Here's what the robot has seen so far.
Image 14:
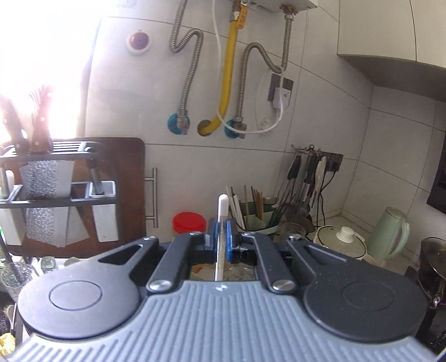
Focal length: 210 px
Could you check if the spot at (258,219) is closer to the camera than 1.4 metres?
yep
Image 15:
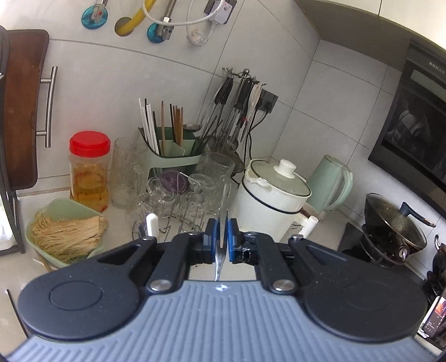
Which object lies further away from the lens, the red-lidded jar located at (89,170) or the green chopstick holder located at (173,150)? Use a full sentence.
Of the red-lidded jar located at (89,170) and the green chopstick holder located at (173,150), the one sitting further away is the green chopstick holder.
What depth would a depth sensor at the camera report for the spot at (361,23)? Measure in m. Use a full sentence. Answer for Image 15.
The range from the camera to the spot at (361,23) is 0.507 metres.
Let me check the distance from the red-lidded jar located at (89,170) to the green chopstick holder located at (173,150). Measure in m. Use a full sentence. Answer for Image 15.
The green chopstick holder located at (173,150) lies at a distance from the red-lidded jar located at (89,170) of about 0.224 metres.
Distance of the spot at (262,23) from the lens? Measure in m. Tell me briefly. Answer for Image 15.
The spot at (262,23) is at a depth of 0.588 metres.
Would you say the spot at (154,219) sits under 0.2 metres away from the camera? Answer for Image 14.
nope
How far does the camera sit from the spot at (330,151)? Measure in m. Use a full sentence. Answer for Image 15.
The estimated depth of the spot at (330,151) from the camera is 0.990 metres.
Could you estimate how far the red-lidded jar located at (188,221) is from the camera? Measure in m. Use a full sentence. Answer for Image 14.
The depth at the red-lidded jar located at (188,221) is 0.564 metres.
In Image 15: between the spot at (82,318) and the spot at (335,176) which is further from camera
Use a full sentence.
Seen from the camera, of the spot at (82,318) and the spot at (335,176) the further one is the spot at (335,176).
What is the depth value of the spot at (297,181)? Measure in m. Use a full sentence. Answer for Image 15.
The spot at (297,181) appears at a camera distance of 0.506 metres.
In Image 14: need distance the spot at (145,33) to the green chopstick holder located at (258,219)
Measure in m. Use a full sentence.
The Euclidean distance from the spot at (145,33) to the green chopstick holder located at (258,219) measures 0.623 metres.
